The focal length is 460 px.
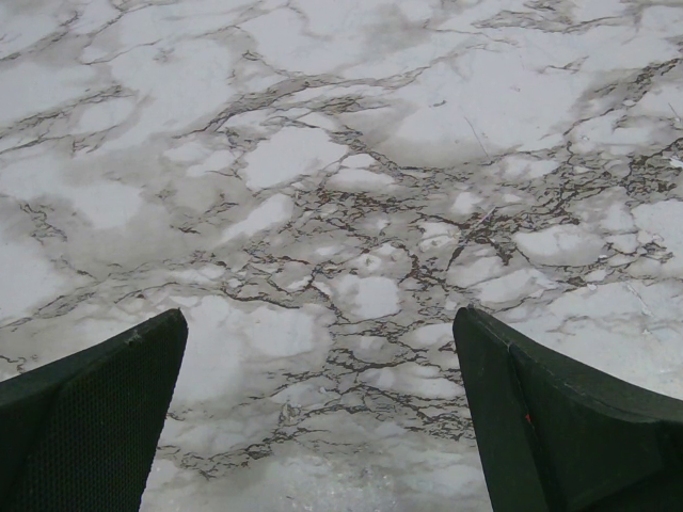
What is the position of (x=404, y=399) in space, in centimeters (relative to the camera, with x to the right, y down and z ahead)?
(2.6, 5.8, 18.5)

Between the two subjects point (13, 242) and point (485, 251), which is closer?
point (485, 251)

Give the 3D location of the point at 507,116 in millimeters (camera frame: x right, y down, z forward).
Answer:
(93, -78, 260)

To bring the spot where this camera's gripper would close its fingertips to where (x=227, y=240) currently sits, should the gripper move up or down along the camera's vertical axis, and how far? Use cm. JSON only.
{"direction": "up", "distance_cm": 2.8}

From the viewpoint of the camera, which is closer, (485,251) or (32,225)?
(485,251)

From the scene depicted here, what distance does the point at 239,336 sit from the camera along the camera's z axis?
0.20 metres

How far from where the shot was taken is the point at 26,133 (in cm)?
28.2

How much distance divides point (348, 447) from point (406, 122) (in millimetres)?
176

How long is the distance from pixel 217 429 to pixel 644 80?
0.29 metres

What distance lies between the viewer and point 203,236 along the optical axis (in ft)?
0.77

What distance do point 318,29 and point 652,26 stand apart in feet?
0.70

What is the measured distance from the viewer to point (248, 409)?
0.19m

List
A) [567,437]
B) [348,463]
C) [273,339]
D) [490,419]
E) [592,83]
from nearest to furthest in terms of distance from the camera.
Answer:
[567,437]
[490,419]
[348,463]
[273,339]
[592,83]

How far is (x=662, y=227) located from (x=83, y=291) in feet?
0.91

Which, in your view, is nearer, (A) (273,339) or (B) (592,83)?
(A) (273,339)

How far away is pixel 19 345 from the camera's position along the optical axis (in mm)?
210

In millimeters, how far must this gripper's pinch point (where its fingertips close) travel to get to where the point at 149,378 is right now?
53

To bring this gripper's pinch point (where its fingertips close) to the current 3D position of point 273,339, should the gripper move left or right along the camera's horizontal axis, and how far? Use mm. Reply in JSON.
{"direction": "left", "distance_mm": 23}

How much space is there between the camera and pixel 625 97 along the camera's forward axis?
0.26m

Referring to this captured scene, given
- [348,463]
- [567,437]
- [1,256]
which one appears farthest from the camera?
[1,256]

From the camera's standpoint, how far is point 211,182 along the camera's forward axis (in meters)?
0.25

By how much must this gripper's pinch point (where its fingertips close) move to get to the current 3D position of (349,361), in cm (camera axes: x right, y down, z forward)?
(1.0, 2.4, 4.6)

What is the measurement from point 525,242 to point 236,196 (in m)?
0.15

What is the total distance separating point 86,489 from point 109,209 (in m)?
0.19

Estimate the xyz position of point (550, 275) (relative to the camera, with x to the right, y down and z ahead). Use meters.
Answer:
(0.094, 0.009, 0.208)

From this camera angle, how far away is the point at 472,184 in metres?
0.24

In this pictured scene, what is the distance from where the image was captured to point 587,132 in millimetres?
249
